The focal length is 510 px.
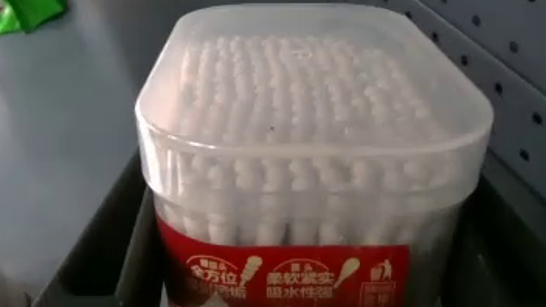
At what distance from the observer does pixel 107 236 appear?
95 millimetres

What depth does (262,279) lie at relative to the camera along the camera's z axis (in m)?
0.094

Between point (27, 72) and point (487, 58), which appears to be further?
point (27, 72)

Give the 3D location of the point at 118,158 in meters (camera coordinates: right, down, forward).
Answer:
(-0.092, 0.004, 0.298)

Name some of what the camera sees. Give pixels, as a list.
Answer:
- cotton swab box [309, 180]

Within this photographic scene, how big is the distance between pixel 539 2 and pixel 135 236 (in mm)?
206

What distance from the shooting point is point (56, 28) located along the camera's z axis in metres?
0.407

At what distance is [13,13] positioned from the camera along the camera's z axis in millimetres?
390

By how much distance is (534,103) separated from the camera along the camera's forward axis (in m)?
0.240

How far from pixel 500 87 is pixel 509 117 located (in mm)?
16

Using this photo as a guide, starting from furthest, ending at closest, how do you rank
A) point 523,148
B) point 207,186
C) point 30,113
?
point 30,113 > point 523,148 > point 207,186

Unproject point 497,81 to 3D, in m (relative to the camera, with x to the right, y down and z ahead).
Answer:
(0.109, -0.035, 0.258)

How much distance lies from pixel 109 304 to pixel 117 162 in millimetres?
228

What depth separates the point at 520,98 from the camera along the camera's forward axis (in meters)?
0.247

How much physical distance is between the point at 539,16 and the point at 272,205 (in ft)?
0.633

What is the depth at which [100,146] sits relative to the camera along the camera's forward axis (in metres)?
0.306

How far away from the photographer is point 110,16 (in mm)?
411

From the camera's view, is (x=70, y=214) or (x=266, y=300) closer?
(x=266, y=300)
